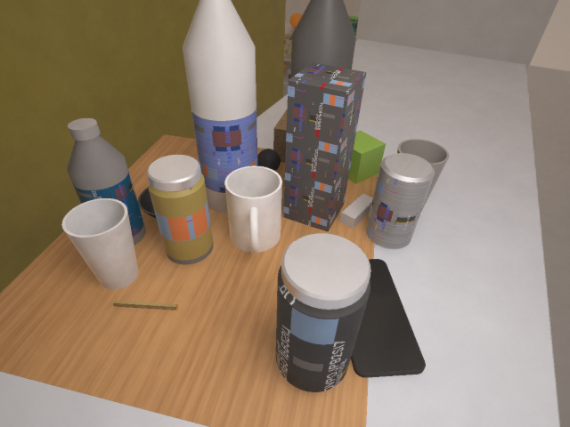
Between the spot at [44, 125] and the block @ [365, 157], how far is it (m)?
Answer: 0.627 meters
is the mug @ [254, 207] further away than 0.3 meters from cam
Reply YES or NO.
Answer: YES
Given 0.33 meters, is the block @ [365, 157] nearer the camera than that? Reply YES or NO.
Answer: NO
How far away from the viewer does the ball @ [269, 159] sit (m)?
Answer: 0.619 meters
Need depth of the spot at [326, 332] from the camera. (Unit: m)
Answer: 0.281 meters
